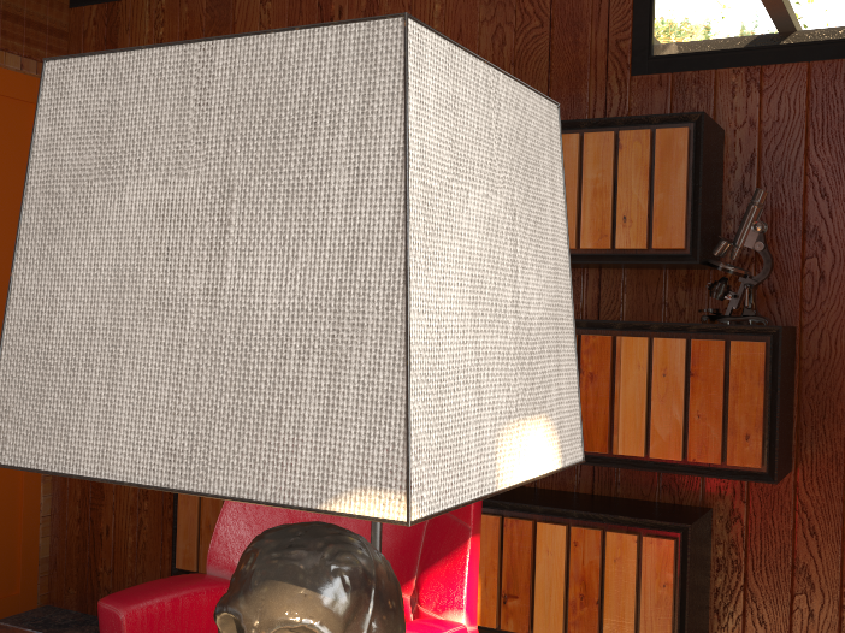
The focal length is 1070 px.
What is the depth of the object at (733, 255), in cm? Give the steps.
Opposite edges: (758, 187), (743, 323)
Actual span ≈ 35.5 cm
Span in the image = √((758 − 743)² + (323 − 187)²) = 137 px
Distance from the camera = focal length × actual span / span in the image = 1070 × 35.5 / 137 = 277.3 cm
